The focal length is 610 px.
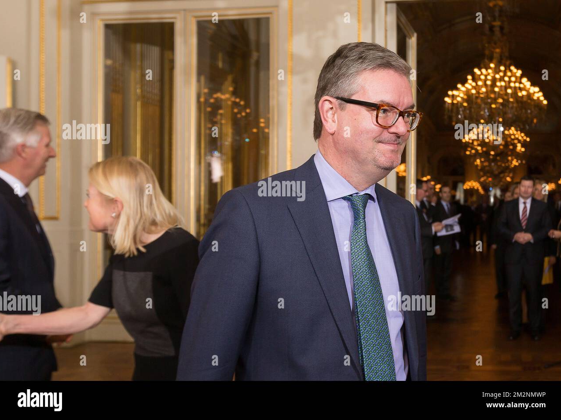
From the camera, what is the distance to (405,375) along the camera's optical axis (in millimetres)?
1614

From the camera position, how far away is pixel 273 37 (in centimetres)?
583

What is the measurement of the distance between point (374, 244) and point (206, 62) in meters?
4.84

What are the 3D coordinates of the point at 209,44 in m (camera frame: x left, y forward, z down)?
(0.71, 6.11, -1.67)

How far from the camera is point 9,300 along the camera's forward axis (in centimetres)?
229

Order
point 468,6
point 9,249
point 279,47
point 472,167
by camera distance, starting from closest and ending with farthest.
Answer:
point 9,249 → point 279,47 → point 468,6 → point 472,167

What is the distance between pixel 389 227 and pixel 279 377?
0.52 meters

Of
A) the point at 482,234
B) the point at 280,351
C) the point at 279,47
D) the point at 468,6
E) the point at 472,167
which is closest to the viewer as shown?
the point at 280,351

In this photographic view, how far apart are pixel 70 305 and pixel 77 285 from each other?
0.21 metres

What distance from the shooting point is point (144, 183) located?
7.83 feet

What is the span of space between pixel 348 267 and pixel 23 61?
5.25 meters

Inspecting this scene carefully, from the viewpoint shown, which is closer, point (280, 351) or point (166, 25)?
point (280, 351)

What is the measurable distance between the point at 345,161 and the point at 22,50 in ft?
17.0

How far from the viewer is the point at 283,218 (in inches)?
59.2

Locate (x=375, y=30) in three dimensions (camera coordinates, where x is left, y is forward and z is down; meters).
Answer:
(-0.86, 5.47, -1.63)

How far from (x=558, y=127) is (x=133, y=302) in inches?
1014

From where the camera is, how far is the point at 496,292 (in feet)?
33.8

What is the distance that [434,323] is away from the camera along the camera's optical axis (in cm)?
743

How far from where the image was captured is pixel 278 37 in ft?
18.6

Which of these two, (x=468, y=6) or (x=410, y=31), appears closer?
(x=410, y=31)

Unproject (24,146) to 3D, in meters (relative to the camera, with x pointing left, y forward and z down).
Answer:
(1.02, 2.41, -0.25)

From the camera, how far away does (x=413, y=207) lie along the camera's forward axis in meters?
1.81

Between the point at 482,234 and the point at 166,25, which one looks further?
the point at 482,234
